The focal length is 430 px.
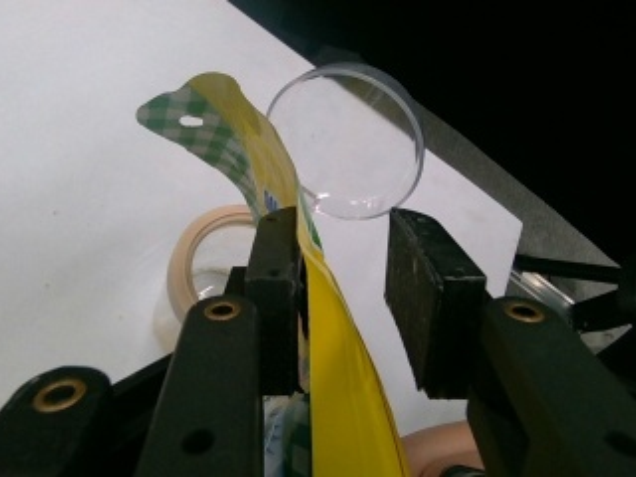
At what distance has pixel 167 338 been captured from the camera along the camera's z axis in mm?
277

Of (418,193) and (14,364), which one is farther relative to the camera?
(418,193)

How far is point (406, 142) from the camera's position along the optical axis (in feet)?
0.66

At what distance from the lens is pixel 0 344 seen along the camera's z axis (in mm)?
238

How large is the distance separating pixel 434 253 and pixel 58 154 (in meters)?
0.30

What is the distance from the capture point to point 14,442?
0.157ft

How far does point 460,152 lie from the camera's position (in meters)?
1.48

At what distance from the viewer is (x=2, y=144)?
28.7 centimetres

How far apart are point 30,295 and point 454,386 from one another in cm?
26.4

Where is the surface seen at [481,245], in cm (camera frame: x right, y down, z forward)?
(16.3, 0.7, 43.5)

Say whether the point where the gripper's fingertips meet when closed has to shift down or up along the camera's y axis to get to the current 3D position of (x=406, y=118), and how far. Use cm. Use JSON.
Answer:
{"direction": "up", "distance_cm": 5.5}

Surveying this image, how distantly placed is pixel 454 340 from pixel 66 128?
32.8cm

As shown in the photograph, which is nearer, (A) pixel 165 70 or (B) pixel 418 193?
(A) pixel 165 70

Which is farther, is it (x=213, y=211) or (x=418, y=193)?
(x=418, y=193)

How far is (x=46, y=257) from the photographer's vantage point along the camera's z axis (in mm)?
268

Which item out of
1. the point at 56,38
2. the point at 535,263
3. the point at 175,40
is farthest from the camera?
the point at 535,263

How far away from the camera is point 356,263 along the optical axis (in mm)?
364

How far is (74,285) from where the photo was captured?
0.27 m

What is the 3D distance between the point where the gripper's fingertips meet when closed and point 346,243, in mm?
258

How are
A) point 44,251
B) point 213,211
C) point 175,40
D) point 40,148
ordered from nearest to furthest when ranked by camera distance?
point 213,211 < point 44,251 < point 40,148 < point 175,40

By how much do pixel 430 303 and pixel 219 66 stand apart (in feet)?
1.24

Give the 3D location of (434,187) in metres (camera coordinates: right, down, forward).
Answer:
(0.118, -0.052, 0.443)

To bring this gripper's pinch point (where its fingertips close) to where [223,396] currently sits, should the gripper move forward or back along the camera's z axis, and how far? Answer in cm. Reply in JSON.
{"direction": "back", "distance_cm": 5.8}

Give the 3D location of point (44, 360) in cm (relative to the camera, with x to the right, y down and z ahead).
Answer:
(-15.9, 7.1, 24.4)

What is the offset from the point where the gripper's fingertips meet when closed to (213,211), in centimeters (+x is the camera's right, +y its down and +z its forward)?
(-6.1, -1.6, 11.5)

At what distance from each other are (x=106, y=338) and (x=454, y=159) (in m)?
1.41

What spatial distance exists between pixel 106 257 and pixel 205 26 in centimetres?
25.4
